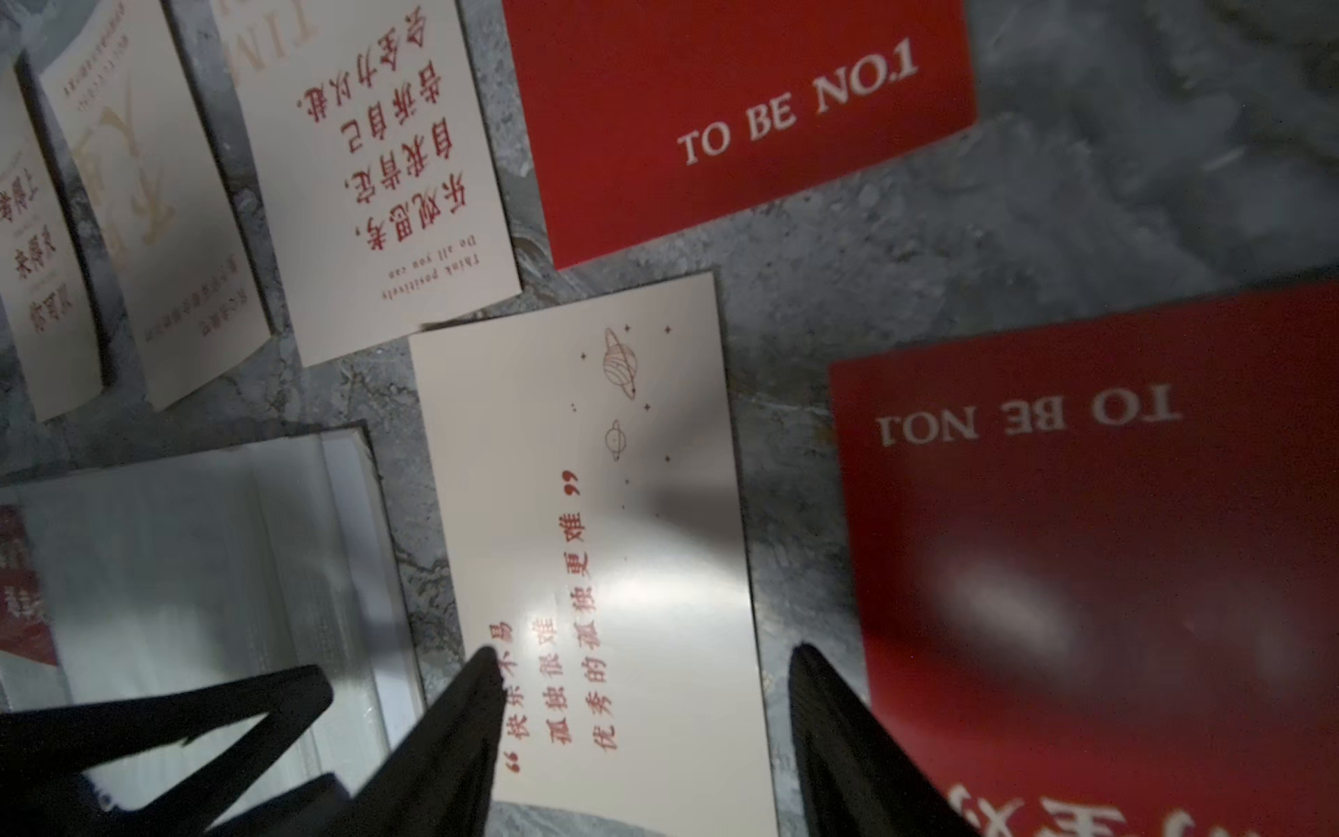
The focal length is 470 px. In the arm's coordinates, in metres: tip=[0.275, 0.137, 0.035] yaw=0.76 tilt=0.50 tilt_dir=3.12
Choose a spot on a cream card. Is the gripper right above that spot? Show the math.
Cream card: at (574, 399)
Where the gripper would land: (694, 602)
Offset right in the picture ≈ -0.034 m
Offset up in the picture ≈ 0.049 m
Picture right, in the arm's axes = (cos(yaw), sin(yaw)) = (cos(0.76), sin(0.76)) = (0.725, 0.689)
Picture up, in the arm's axes = (-sin(yaw), cos(yaw)) = (-0.689, 0.725)
Move = offset right · picture right + offset up · picture up = -0.034 · (0.725, 0.689) + 0.049 · (-0.689, 0.725) = (-0.058, 0.012) m
Target = tip + move = (0.275, 0.137) + (-0.058, 0.012) = (0.217, 0.149) m
Length of the move = √((-0.058)² + 0.012²) = 0.059 m
Lined up (within 0.02 m)? 0.059 ≥ 0.02, so no
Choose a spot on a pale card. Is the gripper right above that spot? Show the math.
Pale card: at (114, 82)
Where the gripper would land: (694, 602)
Offset right in the picture ≈ -0.246 m
Offset up in the picture ≈ 0.161 m
Picture right, in the arm's axes = (cos(yaw), sin(yaw)) = (cos(0.76), sin(0.76)) = (0.725, 0.689)
Picture up, in the arm's axes = (-sin(yaw), cos(yaw)) = (-0.689, 0.725)
Move = offset right · picture right + offset up · picture up = -0.246 · (0.725, 0.689) + 0.161 · (-0.689, 0.725) = (-0.289, -0.053) m
Target = tip + move = (0.275, 0.137) + (-0.289, -0.053) = (-0.014, 0.084) m
Length of the move = √((-0.289)² + (-0.053)²) = 0.294 m
Lined up (within 0.02 m)? 0.294 ≥ 0.02, so no
